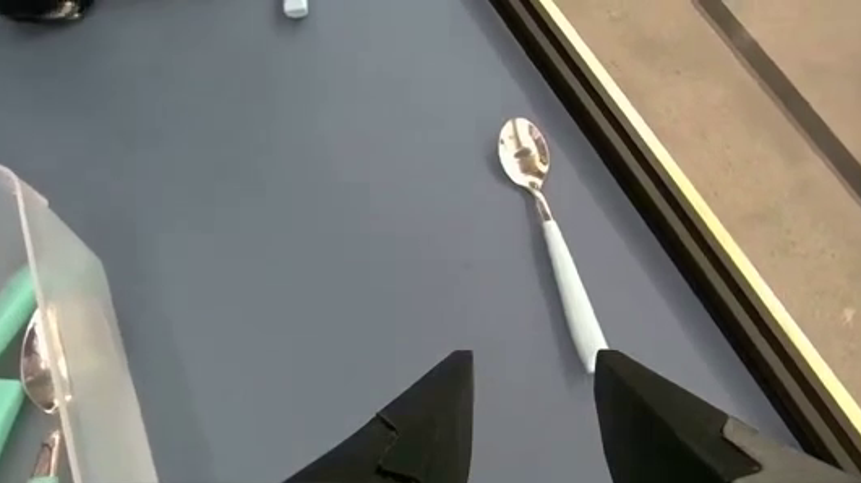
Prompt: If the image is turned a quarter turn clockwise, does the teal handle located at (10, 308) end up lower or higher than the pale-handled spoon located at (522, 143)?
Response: Higher.

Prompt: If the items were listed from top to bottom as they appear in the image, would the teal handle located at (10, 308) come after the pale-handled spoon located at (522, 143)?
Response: Yes.

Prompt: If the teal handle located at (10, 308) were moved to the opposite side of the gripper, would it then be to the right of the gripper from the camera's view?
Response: Yes.

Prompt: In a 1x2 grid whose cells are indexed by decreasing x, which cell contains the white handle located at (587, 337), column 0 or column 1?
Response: Column 0.

